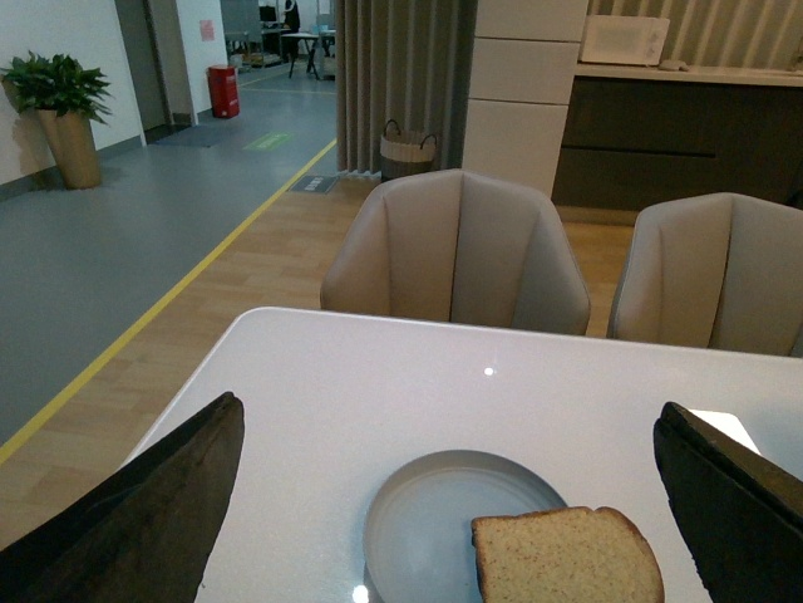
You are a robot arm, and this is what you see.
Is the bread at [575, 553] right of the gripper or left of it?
Right
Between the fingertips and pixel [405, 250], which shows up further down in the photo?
The fingertips
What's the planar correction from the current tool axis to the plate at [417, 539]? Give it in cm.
Right by 0.6 centimeters, then down by 34.4 centimeters
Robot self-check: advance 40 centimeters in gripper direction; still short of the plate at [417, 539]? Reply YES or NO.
NO
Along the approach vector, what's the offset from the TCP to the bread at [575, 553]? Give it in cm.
17.7 centimeters
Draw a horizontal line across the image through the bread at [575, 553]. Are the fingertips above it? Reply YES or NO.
YES
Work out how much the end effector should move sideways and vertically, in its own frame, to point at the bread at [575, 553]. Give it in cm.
Right by 13.5 centimeters, then down by 31.0 centimeters
